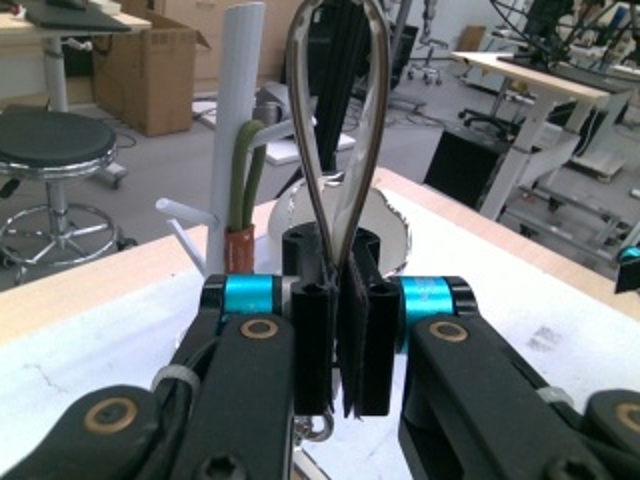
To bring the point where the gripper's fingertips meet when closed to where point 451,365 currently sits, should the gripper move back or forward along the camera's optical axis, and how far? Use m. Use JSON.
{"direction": "back", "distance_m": 0.049}

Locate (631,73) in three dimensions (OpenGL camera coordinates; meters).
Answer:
(1.475, 0.797, -2.186)

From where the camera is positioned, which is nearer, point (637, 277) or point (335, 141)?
point (637, 277)

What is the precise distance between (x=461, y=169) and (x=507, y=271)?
1.71m

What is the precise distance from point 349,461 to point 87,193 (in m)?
1.65

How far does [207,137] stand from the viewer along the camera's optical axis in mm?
2333

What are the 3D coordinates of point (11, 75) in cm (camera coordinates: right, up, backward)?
(-116.3, 62.2, -153.1)

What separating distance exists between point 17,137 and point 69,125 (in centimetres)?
13.4

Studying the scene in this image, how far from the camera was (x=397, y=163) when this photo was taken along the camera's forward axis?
8.630 ft

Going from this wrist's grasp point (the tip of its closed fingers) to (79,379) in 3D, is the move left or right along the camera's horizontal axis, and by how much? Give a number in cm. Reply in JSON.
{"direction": "left", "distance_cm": 17.7}

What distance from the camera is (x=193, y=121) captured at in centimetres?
246.7

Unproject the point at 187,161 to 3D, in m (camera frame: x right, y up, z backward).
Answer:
(-0.642, 0.379, -2.040)

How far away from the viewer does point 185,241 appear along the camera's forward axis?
30.4cm

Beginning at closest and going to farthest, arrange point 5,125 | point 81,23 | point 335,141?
point 5,125 → point 81,23 → point 335,141

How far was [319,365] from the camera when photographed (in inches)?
3.31

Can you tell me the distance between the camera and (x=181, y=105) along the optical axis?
7.283 ft

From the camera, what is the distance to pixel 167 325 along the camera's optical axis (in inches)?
14.36

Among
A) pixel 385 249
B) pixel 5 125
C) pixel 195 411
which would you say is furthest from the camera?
pixel 5 125

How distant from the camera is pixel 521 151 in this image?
1.94 metres

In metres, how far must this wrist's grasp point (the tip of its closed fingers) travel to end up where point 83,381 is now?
0.27

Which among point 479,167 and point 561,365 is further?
point 479,167

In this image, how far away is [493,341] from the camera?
2.84 inches

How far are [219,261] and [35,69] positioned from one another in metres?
1.81

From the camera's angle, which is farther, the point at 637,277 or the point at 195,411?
the point at 637,277

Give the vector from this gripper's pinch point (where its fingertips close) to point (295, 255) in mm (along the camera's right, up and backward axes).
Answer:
(-6, 4, 8)

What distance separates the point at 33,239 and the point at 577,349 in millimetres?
1411

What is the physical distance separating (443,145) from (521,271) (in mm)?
1737
